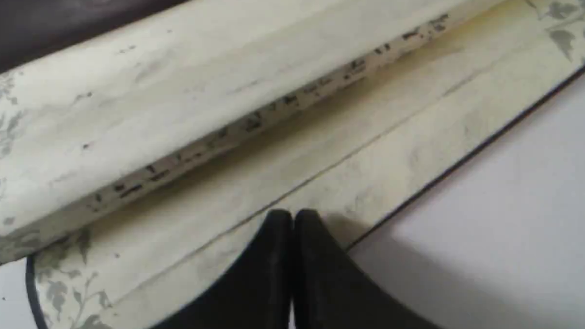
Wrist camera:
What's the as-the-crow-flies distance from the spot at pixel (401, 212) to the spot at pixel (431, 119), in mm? It comes to 29 millimetres.
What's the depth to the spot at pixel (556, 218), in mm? The spot at pixel (556, 218) sits about 124 millimetres away.
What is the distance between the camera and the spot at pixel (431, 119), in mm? Roughly 132 millimetres.
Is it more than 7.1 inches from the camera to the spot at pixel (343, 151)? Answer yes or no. no
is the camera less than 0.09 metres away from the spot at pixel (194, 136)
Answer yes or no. no
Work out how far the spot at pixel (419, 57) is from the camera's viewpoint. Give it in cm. It's 13.7 centimetres away.
